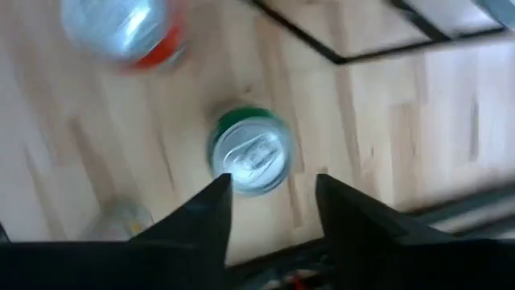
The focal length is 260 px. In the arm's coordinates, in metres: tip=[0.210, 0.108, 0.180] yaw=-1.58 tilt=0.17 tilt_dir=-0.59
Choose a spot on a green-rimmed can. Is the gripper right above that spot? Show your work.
Green-rimmed can: pixel (251, 140)
Where the gripper would land: (262, 147)
Error right in the image ≈ -0.008 m
Error up in the image ≈ 0.005 m
Image right, in the arm's axes = (cos(yaw), sin(yaw)) = (cos(-1.58), sin(-1.58)) = (-0.009, -1.000)
Image up, in the arm's axes = (-sin(yaw), cos(yaw)) = (1.000, -0.009)
Move = error right × image right + error up × image up = -0.008 × (-0.009, -1.000) + 0.005 × (1.000, -0.009) = (0.005, 0.008) m
Target = tip + move = (0.210, 0.108) + (0.005, 0.008) = (0.215, 0.116) m
Distance to move = √(0.005² + 0.008²) = 0.009 m
Lined up (within 0.02 m)? 0.009 < 0.02, so yes
